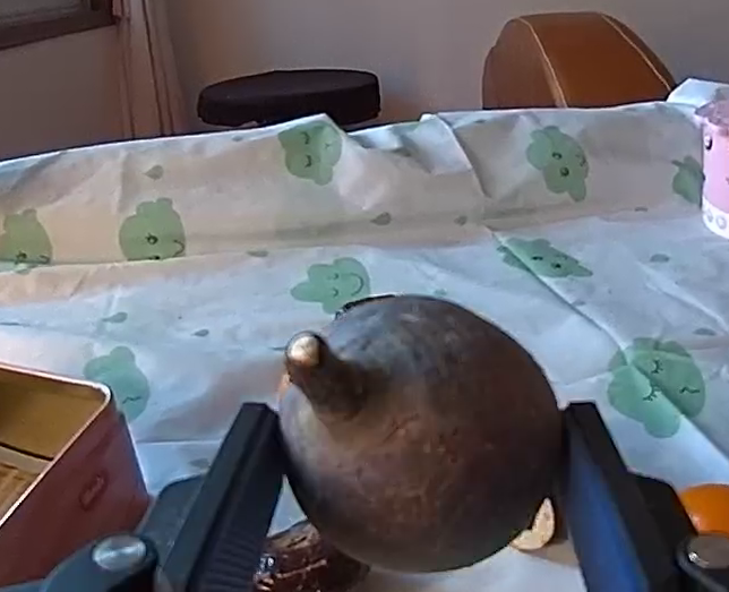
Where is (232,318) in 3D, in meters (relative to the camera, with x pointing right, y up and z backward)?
(-0.070, -0.012, -0.362)

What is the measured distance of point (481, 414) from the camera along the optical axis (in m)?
0.10

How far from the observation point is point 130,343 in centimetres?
32.9

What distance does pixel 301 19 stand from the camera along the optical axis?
2.43m

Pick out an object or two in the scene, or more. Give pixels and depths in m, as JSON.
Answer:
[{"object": "brown stemmed fruit", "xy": [421, 432], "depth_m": 0.098}]

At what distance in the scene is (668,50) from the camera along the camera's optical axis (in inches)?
90.88

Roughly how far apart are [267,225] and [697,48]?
243.5 centimetres

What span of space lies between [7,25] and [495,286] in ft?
5.95

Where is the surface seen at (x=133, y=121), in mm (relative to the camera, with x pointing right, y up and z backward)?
(-836, 608, -2327)

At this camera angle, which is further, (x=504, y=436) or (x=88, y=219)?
(x=88, y=219)

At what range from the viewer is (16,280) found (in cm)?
39.3

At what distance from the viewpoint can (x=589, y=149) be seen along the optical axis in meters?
0.48

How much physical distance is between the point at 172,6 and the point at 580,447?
2.67 metres

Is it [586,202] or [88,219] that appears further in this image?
[586,202]

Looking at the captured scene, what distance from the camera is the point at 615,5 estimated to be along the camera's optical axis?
2.27 meters

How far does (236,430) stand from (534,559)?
0.14 metres

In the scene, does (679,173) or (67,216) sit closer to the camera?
(67,216)

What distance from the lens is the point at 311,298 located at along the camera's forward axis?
1.253 feet
